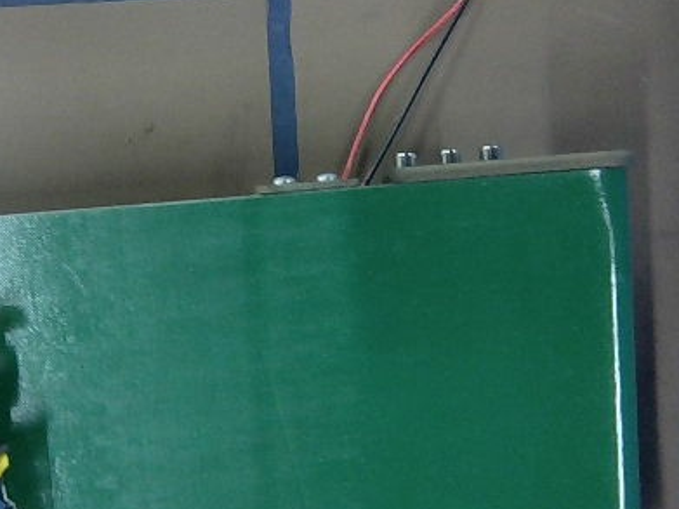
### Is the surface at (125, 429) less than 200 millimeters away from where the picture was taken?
no

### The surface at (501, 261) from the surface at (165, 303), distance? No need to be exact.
Around 111 millimeters, point to point.

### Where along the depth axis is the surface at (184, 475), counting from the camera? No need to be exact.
Looks like 263 millimeters.

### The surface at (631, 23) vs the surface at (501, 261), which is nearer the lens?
Should be the surface at (501, 261).

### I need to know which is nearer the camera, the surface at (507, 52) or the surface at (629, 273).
Pretty sure it's the surface at (629, 273).

